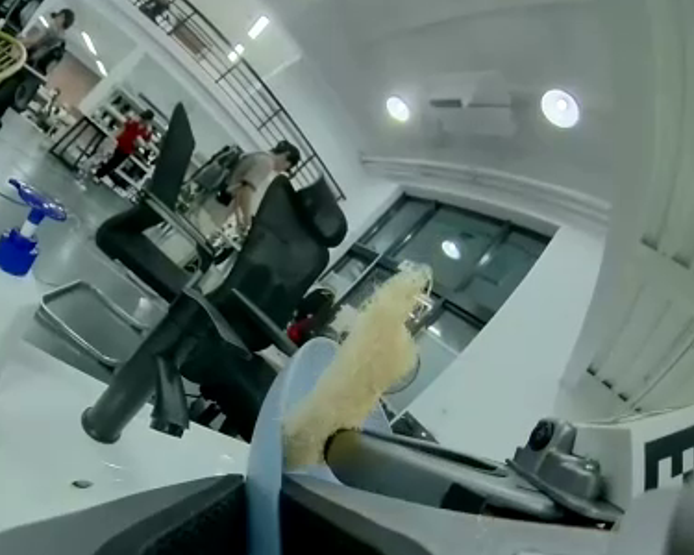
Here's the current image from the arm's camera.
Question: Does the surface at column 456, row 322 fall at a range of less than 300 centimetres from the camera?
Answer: No.

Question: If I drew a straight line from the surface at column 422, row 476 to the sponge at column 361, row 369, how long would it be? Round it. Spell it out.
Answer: Six centimetres.

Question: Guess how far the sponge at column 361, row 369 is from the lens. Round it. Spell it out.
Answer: Thirteen centimetres.

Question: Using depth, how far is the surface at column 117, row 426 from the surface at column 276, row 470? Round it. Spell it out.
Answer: Twenty-two centimetres.

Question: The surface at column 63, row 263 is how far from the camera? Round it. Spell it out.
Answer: One hundred one centimetres.

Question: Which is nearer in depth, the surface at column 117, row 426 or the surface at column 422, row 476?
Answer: The surface at column 422, row 476.

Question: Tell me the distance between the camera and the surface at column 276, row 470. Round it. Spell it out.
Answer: Eight centimetres.

